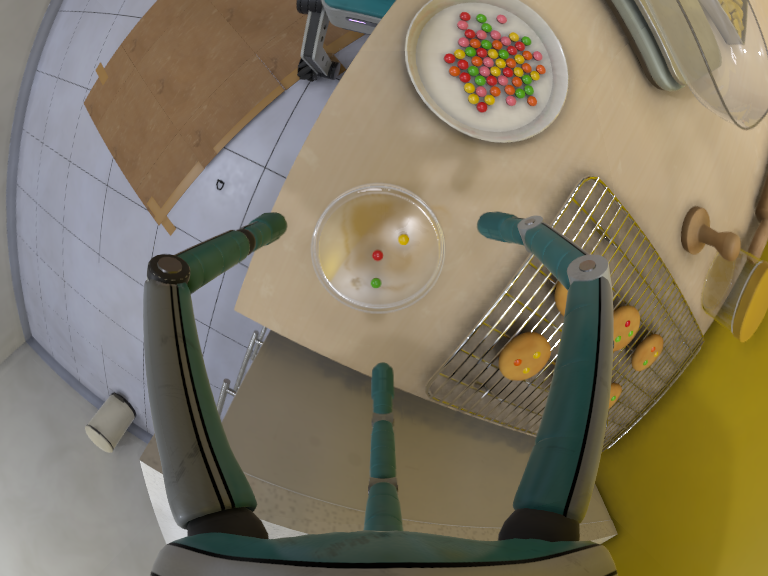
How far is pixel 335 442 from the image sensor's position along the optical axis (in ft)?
0.783

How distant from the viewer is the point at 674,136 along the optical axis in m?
0.178

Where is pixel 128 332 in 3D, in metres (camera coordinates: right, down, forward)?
(-1.363, 0.237, 1.193)

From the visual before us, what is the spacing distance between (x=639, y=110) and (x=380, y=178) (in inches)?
10.17

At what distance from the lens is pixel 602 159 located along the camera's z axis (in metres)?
0.199

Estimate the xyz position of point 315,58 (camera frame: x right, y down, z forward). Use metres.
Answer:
(-0.161, -0.541, 0.556)

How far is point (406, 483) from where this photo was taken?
0.770 feet

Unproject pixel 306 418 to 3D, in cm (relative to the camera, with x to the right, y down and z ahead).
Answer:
(-6.9, 11.6, 24.4)

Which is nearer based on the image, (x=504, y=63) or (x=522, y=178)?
(x=504, y=63)

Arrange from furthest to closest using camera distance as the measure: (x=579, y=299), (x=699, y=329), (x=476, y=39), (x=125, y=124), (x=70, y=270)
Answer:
1. (x=70, y=270)
2. (x=125, y=124)
3. (x=699, y=329)
4. (x=476, y=39)
5. (x=579, y=299)

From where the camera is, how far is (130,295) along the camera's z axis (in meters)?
1.097

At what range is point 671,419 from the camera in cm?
29.6

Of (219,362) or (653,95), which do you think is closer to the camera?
(653,95)

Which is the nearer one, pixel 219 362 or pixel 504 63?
pixel 504 63

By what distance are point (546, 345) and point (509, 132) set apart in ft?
0.609

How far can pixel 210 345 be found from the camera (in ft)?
3.949

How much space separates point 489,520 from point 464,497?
39 millimetres

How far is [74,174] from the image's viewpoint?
2.700ft

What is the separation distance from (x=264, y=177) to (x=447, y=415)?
90.4 centimetres

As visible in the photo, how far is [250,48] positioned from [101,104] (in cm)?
77.1

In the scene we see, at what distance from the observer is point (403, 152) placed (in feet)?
0.673

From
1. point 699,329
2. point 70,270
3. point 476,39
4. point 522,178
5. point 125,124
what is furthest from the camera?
point 70,270

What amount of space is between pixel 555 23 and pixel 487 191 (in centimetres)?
16.8
